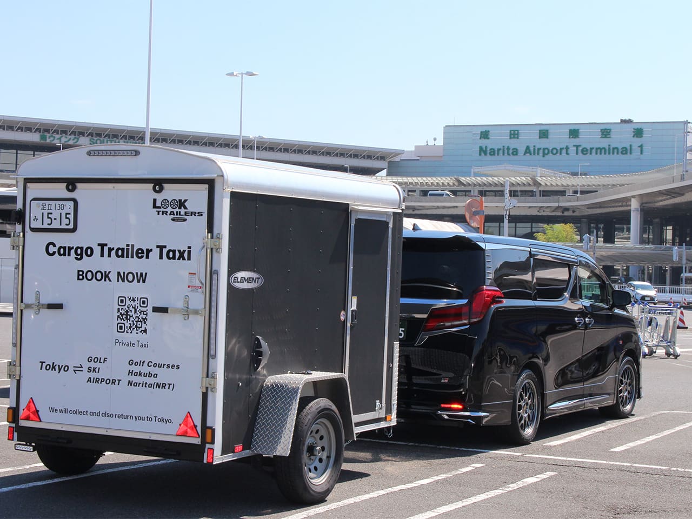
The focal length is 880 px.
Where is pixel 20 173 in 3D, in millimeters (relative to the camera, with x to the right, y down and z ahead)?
(-2502, -659, 6746)

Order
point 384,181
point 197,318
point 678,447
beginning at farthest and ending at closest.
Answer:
point 678,447
point 384,181
point 197,318

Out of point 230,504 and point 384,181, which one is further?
point 384,181

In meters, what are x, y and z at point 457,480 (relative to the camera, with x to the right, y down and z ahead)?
(0.97, 1.93, 7.65)

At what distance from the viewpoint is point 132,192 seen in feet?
21.0

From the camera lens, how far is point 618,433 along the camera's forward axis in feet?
34.2

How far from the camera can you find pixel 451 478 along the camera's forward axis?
25.4ft

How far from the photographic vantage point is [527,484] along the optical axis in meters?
7.57

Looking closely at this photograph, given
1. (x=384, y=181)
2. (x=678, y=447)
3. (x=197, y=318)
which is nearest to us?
(x=197, y=318)

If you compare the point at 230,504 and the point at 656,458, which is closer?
the point at 230,504

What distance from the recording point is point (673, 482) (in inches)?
307

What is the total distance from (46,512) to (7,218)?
5.54m

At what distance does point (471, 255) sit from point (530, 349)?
1.26 metres

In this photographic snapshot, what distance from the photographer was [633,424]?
36.7 feet

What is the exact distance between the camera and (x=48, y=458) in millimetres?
7207

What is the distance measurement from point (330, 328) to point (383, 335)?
0.81m

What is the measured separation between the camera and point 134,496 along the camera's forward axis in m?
6.83

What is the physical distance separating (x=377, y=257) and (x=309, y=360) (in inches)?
50.3

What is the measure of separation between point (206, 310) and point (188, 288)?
0.24 m

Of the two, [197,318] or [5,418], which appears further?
[5,418]

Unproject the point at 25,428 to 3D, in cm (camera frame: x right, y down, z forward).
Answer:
(-242, 128, 662)

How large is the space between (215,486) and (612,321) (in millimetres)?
6073

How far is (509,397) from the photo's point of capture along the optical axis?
351 inches
